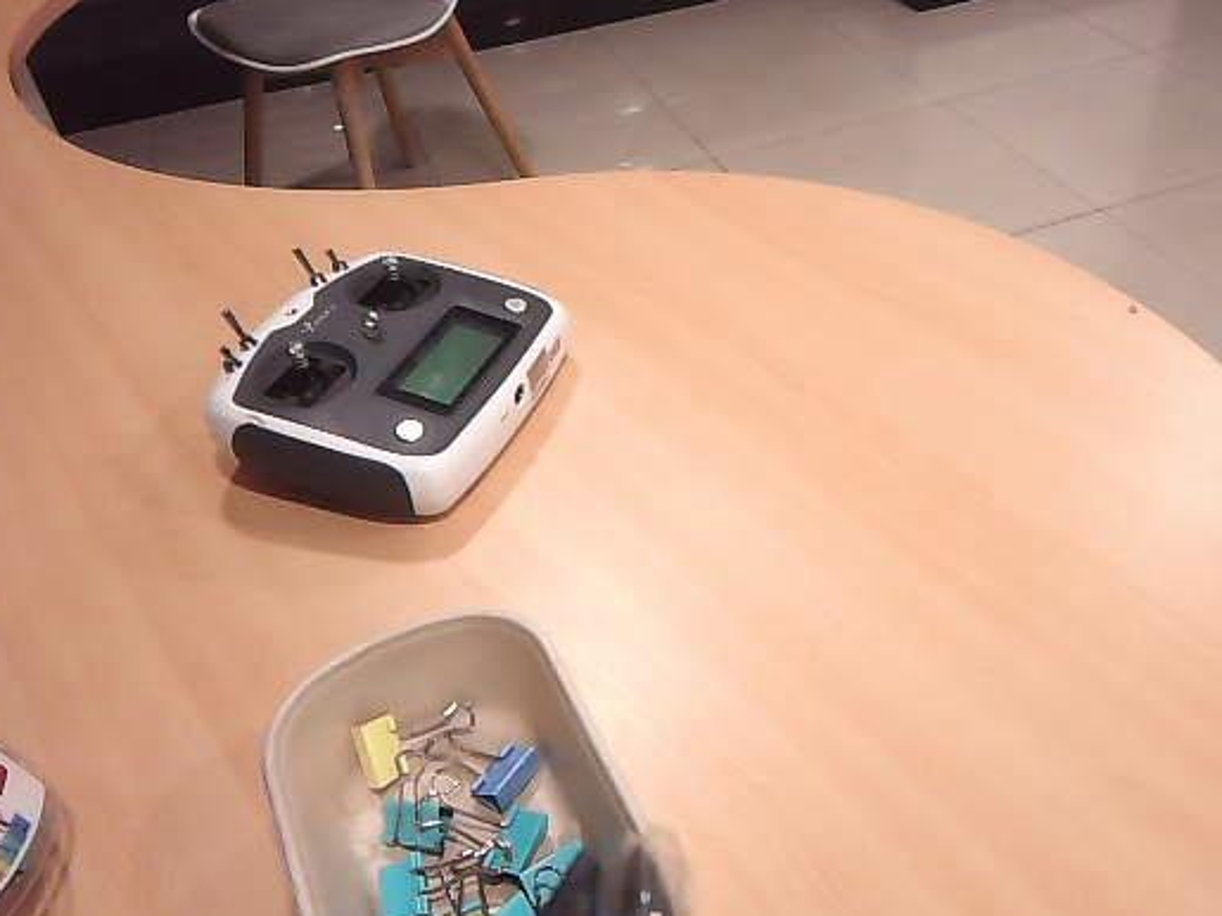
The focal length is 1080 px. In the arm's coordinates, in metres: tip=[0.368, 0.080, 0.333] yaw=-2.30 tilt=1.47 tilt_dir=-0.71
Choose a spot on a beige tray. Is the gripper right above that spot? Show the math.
Beige tray: pixel (487, 660)
Going straight down, the gripper lands: below the picture
Error right in the picture: about -0.116 m
Error up in the picture: about 0.249 m
Picture right, in the arm's axes = (cos(yaw), sin(yaw)) = (cos(-2.30), sin(-2.30)) = (-0.666, -0.746)
Picture up, in the arm's axes = (-sin(yaw), cos(yaw)) = (0.746, -0.666)
Move = error right * picture right + error up * picture up = -0.116 * (-0.666, -0.746) + 0.249 * (0.746, -0.666) = (0.263, -0.079) m
Goal = tip + move = (0.368, 0.080) + (0.263, -0.079) = (0.631, 0.001) m
Distance to move = sqrt(0.263^2 + (-0.079)^2) = 0.275 m
Lined up (within 0.02 m)? 0.275 >= 0.02, so no
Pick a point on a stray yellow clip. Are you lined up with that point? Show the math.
Stray yellow clip: pixel (376, 739)
Going straight down, the gripper lands: below the picture
Error right in the picture: about -0.158 m
Error up in the picture: about 0.221 m
Picture right, in the arm's axes = (cos(yaw), sin(yaw)) = (cos(-2.30), sin(-2.30)) = (-0.666, -0.746)
Picture up, in the arm's axes = (-sin(yaw), cos(yaw)) = (0.746, -0.666)
Move = error right * picture right + error up * picture up = -0.158 * (-0.666, -0.746) + 0.221 * (0.746, -0.666) = (0.270, -0.029) m
Goal = tip + move = (0.368, 0.080) + (0.270, -0.029) = (0.638, 0.051) m
Distance to move = sqrt(0.270^2 + (-0.029)^2) = 0.272 m
Lined up (within 0.02 m)? 0.272 >= 0.02, so no
